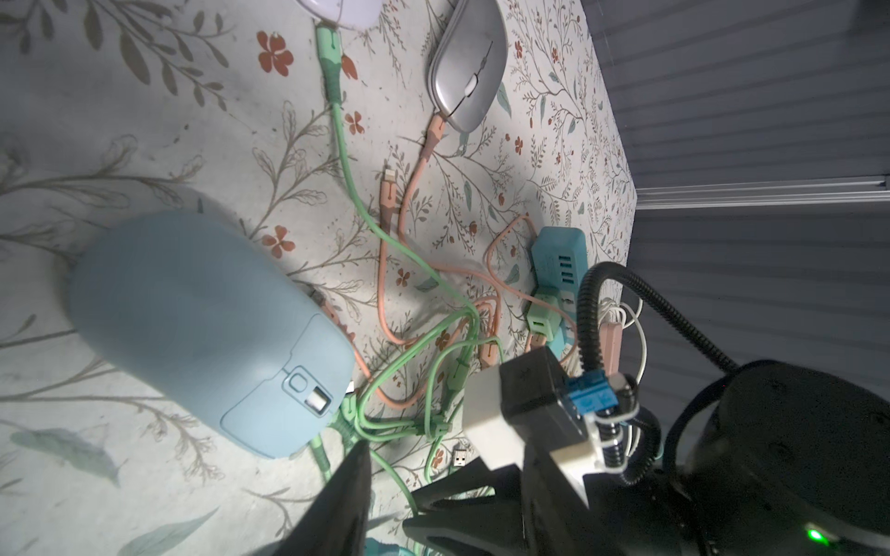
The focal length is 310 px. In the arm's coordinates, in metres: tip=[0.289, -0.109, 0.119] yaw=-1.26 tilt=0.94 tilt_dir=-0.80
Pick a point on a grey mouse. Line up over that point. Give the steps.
Grey mouse: at (467, 66)
Going straight down, the gripper lands at: (331, 391)
Gap right in the picture ≈ 0.114 m
Gap up in the picture ≈ 0.170 m
Picture right, in the arm's axes = (cos(yaw), sin(yaw)) = (cos(-1.26), sin(-1.26)) = (0.306, -0.952)
Picture up, in the arm's axes = (-sin(yaw), cos(yaw)) = (0.952, 0.306)
Move = gap right · picture right + gap up · picture up = 0.114 · (0.306, -0.952) + 0.170 · (0.952, 0.306) = (0.197, -0.057) m
Target = tip + move = (0.289, -0.109) + (0.197, -0.057) = (0.486, -0.166) m
Length of the move = √(0.197² + (-0.057)²) = 0.205 m
Lined up already (within 0.02 m)? 0.205 ≥ 0.02, so no
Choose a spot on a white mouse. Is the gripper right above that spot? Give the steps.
White mouse: at (350, 18)
Going straight down, the gripper lands at: (331, 391)
Gap right in the picture ≈ 0.028 m
Gap up in the picture ≈ 0.161 m
Picture right, in the arm's axes = (cos(yaw), sin(yaw)) = (cos(-1.26), sin(-1.26)) = (0.306, -0.952)
Picture up, in the arm's axes = (-sin(yaw), cos(yaw)) = (0.952, 0.306)
Move = gap right · picture right + gap up · picture up = 0.028 · (0.306, -0.952) + 0.161 · (0.952, 0.306) = (0.162, 0.023) m
Target = tip + move = (0.289, -0.109) + (0.162, 0.023) = (0.451, -0.086) m
Length of the move = √(0.162² + 0.023²) = 0.164 m
Lined up (within 0.02 m)? 0.164 ≥ 0.02, so no
